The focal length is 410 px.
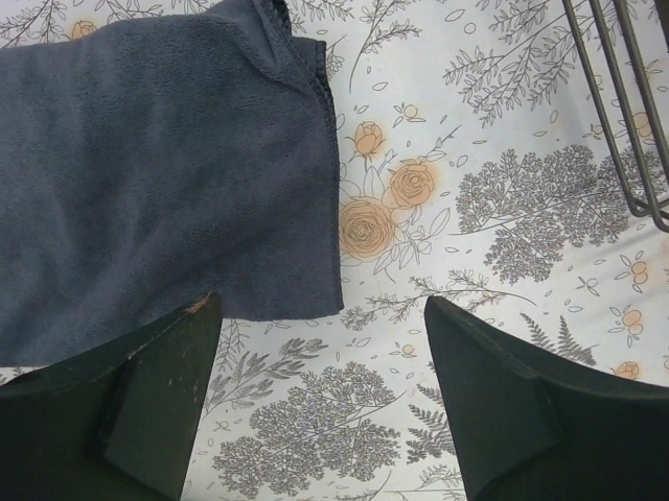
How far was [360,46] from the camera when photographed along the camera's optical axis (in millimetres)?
234

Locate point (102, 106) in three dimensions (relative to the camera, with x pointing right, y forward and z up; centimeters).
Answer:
(-12.0, 21.7, 7.9)

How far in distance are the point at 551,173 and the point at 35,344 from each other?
1.170 feet

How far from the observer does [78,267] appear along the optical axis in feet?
0.854

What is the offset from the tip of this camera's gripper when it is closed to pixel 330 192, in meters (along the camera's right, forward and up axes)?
(0.004, 0.097, 0.055)

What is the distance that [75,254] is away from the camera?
256 mm

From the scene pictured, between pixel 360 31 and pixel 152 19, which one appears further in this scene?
pixel 360 31

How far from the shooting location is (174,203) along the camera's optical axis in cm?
24.8

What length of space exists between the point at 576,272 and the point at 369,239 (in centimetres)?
14.2

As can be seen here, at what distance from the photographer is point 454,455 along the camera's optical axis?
0.314m

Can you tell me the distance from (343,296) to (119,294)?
5.52 inches

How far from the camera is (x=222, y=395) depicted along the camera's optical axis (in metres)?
0.299

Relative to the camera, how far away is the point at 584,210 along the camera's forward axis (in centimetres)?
26.0

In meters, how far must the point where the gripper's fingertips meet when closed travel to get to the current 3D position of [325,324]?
0.136

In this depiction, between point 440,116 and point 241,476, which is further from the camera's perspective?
point 241,476

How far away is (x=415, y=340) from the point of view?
0.938 ft

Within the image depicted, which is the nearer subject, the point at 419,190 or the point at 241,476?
the point at 419,190

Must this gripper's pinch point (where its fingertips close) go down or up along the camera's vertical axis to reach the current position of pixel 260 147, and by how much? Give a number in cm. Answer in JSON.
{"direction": "up", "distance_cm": 8.0}

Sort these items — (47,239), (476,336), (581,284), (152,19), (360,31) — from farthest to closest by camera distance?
(581,284)
(47,239)
(360,31)
(152,19)
(476,336)

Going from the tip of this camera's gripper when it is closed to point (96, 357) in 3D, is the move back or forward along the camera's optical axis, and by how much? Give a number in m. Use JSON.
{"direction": "back", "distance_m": 0.063}

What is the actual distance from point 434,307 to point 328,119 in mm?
137

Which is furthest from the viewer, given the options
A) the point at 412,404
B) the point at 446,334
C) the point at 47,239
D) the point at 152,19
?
the point at 412,404

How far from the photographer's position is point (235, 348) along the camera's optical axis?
288 millimetres

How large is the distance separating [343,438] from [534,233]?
7.92 inches

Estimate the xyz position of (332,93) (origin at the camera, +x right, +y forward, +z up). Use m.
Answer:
(0.004, 0.241, 0.095)

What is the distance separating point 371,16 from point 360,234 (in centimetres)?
12.7

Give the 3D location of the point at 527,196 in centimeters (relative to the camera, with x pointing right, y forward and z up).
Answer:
(12.7, 25.8, 3.7)
